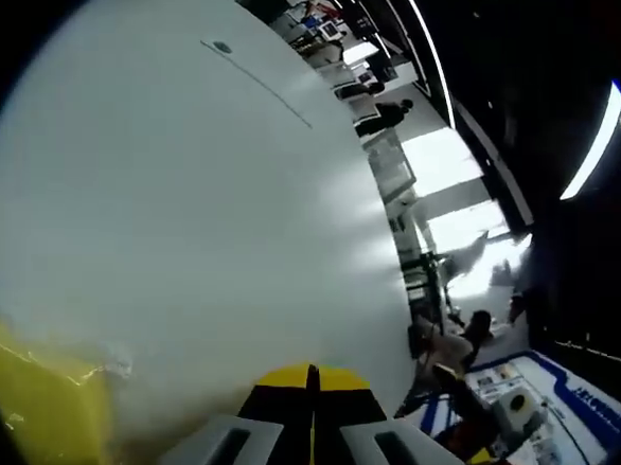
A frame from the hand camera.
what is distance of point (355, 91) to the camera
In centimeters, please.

Around 234.6 cm

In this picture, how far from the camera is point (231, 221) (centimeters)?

Around 17.0 cm

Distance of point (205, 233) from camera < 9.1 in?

Yes

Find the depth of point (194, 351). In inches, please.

Around 4.2 in

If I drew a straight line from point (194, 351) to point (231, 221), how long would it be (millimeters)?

Around 101 mm

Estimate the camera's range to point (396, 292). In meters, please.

Around 0.526 m

